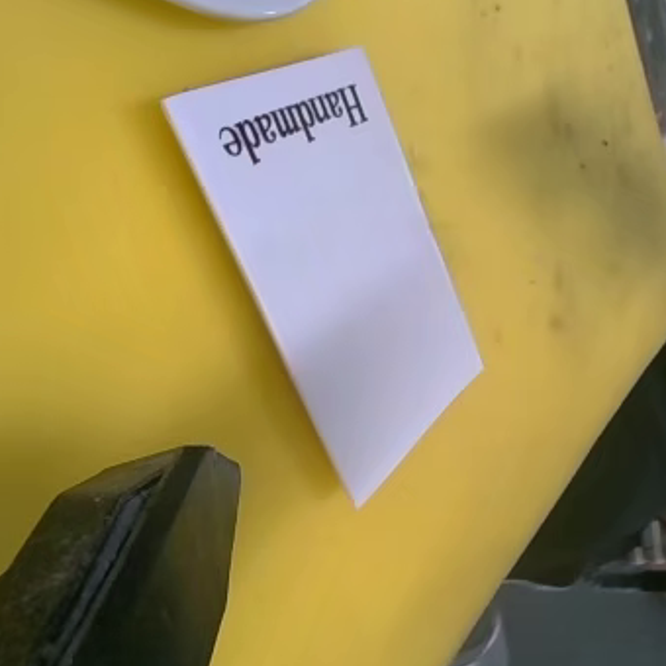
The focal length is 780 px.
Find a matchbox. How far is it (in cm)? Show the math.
Position in the image: (326, 257)
Endpoints: (260, 73), (428, 427)
Span in pixels = √((428 - 260)² + (427 - 73)²) = 392 px
True span ≈ 8.6 cm
Depth = focal length · true span / span in pixels = 780 · 8.6 / 392 = 17.1 cm
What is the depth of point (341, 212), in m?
0.17
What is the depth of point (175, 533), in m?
0.08
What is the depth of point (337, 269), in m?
0.17
